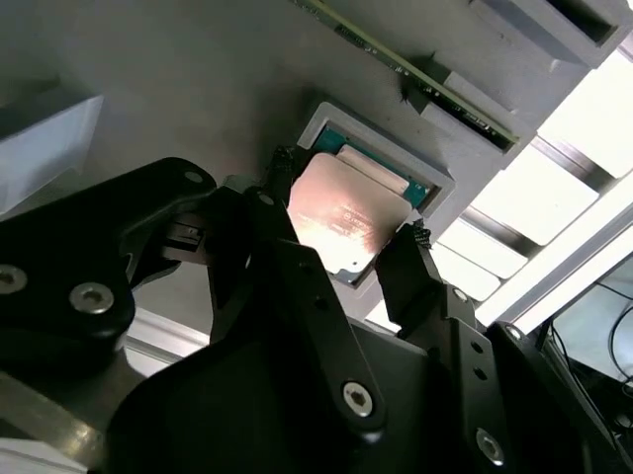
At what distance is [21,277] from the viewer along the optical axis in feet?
0.198

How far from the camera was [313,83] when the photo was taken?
13.5 centimetres

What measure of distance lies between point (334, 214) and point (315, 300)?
0.231ft

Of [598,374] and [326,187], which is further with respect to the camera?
[598,374]

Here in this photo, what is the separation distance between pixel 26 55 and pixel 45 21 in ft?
0.048

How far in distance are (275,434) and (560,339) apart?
138.9 centimetres

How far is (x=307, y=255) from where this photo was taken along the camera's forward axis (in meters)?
0.093

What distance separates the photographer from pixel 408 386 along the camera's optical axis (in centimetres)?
7.9

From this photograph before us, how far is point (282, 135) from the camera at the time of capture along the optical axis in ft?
0.478

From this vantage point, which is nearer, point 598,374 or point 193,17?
point 193,17

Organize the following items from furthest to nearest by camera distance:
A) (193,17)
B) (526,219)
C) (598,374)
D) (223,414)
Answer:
(598,374)
(526,219)
(193,17)
(223,414)

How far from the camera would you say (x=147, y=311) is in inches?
8.07

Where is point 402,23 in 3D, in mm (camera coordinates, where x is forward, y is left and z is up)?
(125, -28, 68)

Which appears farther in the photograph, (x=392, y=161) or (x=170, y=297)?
(x=170, y=297)

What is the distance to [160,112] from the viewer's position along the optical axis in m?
0.142

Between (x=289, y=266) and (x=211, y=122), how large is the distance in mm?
82

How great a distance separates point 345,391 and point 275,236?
0.044 meters

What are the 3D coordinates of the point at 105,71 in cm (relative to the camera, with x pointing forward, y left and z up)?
(13.5, 7.3, 5.7)

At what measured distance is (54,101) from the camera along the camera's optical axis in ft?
0.413

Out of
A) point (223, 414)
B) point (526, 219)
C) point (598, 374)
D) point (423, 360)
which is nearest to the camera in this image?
point (223, 414)

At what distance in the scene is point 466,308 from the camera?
11.6 cm

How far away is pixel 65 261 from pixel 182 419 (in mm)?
34

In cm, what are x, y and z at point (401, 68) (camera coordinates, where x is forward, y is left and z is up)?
(11.9, -2.6, 5.1)
